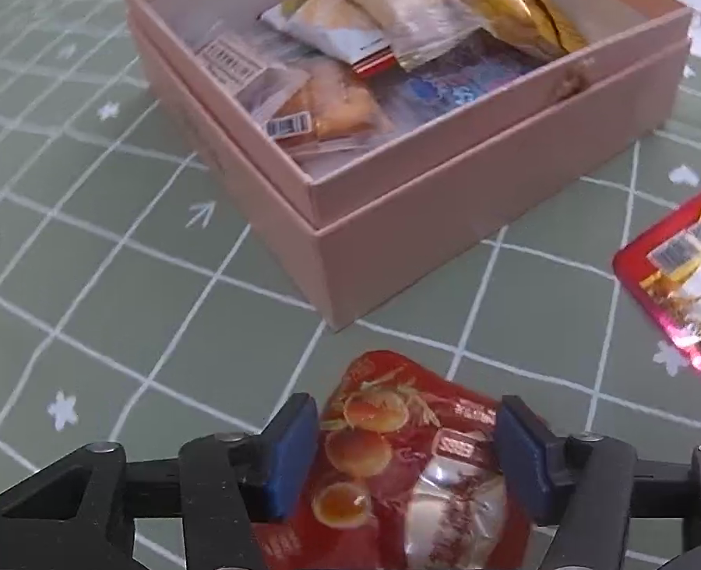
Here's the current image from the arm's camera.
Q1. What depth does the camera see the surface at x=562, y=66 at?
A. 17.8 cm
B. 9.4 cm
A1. A

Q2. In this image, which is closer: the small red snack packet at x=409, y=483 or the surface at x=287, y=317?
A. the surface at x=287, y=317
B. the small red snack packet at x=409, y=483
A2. B

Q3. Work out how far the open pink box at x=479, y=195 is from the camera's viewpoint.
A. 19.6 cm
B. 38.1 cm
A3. A

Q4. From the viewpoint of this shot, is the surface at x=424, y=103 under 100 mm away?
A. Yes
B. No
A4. B

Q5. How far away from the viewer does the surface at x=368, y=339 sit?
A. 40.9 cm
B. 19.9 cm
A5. B

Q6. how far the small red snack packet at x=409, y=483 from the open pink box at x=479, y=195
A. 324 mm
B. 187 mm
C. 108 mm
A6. C

